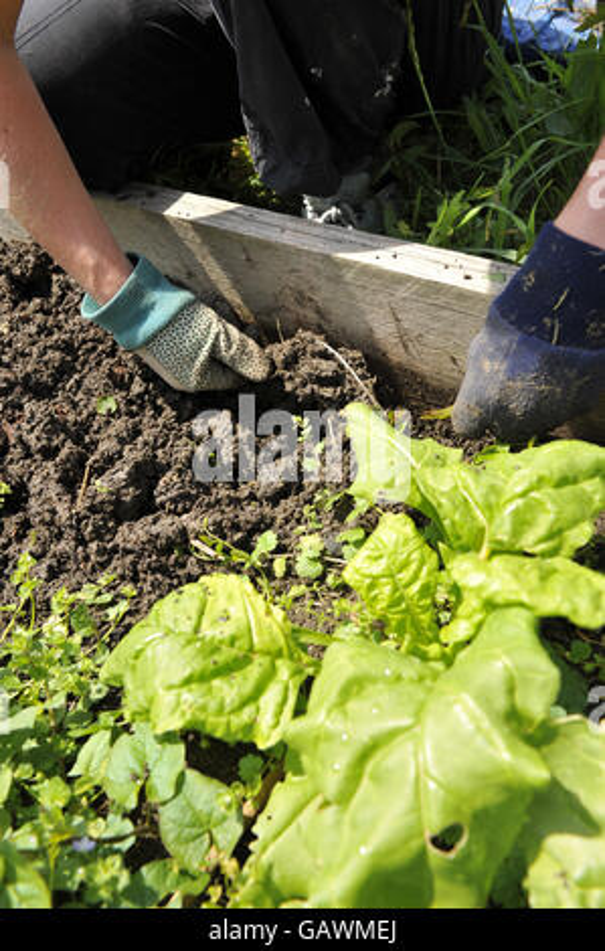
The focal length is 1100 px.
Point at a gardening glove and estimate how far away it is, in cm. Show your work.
Pixel: (177, 334)
Edge pixels: (88, 294), (260, 381)
Apparent size = √((260 − 88)² + (381 − 294)²) = 193 px
True size ≈ 18.2 cm
Depth = focal length × true size ÷ apparent size = 1100 × 18.2 ÷ 193 = 103.7 cm
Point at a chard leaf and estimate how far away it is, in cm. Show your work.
Pixel: (405, 775)
Edge pixels: (239, 905), (539, 646)
Apparent size = √((539 − 239)² + (905 − 646)²) = 396 px
True size ≈ 25.5 cm
Depth = focal length × true size ÷ apparent size = 1100 × 25.5 ÷ 396 = 70.8 cm
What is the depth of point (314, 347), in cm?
106.9
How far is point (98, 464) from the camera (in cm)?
103.6
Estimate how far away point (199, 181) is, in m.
1.240
